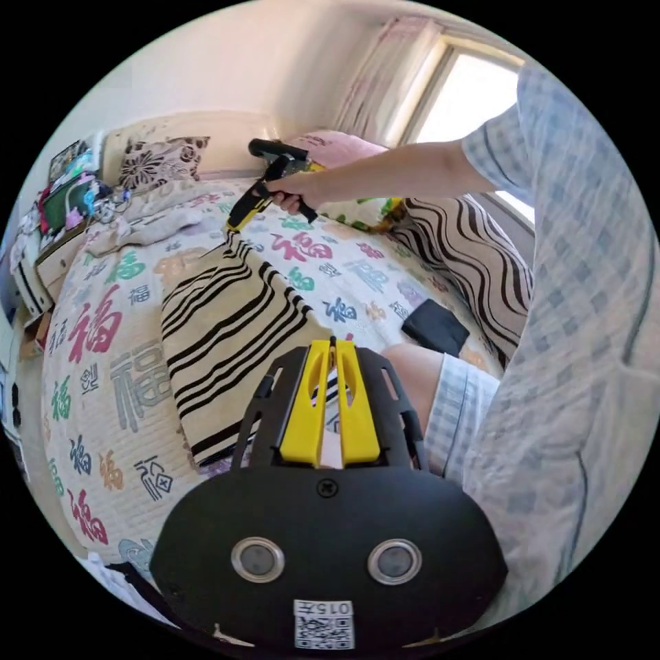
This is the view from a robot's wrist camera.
What's the 3D distance the surface at 388,245 to the surface at 388,218? Answer: 7 in.
what depth is the surface at 291,484 at Answer: 2 in.
How much distance separates the camera from the surface at 467,268? Answer: 26 in.
I'm wondering how far the surface at 272,445 is from the surface at 467,268. Answer: 35 in.
In terms of distance from the camera, does the surface at 424,234 exceed the surface at 447,240? Reply YES or NO. Answer: YES.
Which of the surface at 272,445 and the surface at 388,245 is at the front, depth-wise? Answer: The surface at 272,445.
